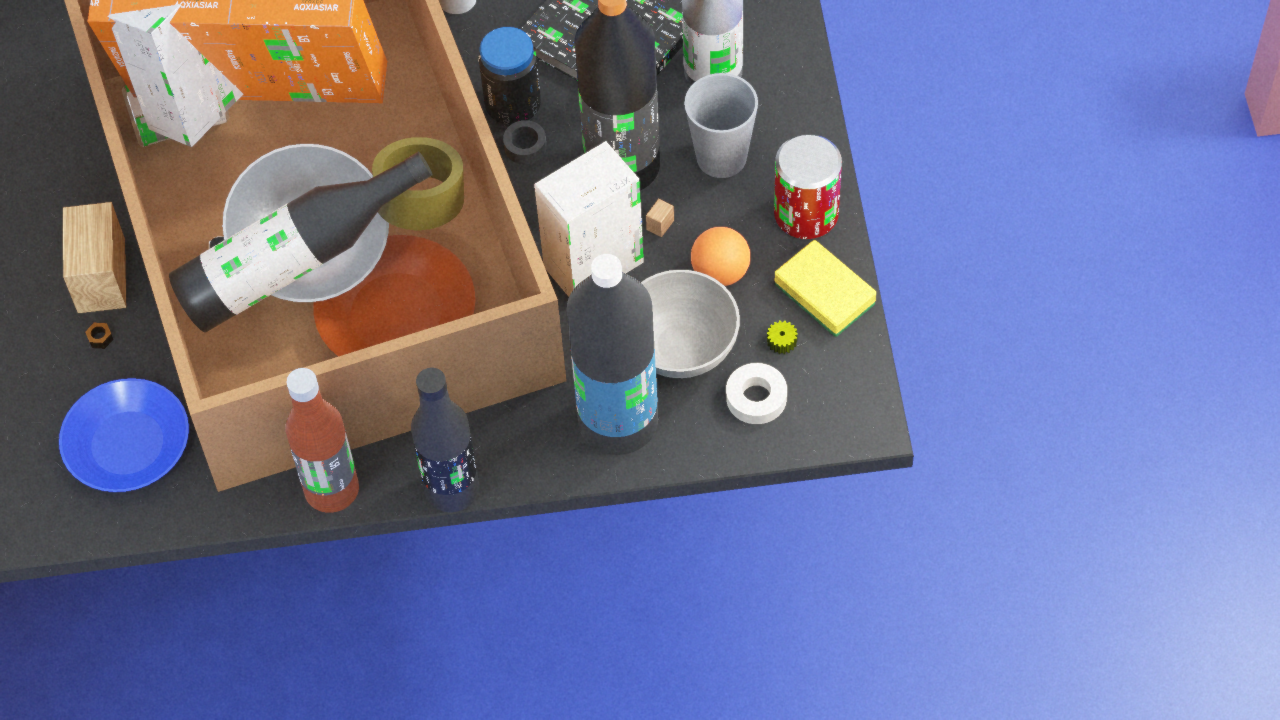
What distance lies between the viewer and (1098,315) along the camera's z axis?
3.87 meters

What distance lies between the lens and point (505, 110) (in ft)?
10.12

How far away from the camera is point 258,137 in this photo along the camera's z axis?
3115mm

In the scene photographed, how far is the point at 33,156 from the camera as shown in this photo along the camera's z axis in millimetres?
3115

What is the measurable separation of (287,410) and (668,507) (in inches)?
40.77

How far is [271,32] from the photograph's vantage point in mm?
2875

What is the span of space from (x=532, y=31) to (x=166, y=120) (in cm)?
46.2

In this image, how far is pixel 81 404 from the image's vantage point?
9.564 feet

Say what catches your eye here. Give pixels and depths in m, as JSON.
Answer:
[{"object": "gear", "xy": [782, 337], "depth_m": 2.935}, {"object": "bottle", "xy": [286, 244], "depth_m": 2.832}]

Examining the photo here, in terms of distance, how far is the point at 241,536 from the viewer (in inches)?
112.15

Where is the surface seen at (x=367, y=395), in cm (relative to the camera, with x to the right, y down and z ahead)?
(-29.0, 3.8, 281.8)

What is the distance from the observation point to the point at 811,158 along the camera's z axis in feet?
9.66

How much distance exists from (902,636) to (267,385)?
3.923 feet

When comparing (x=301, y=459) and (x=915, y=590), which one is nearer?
(x=301, y=459)

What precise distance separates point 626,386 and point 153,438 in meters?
0.54

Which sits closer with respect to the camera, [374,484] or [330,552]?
[374,484]

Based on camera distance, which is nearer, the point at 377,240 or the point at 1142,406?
the point at 377,240

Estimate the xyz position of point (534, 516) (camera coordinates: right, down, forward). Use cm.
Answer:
(-14.9, 22.0, 372.5)
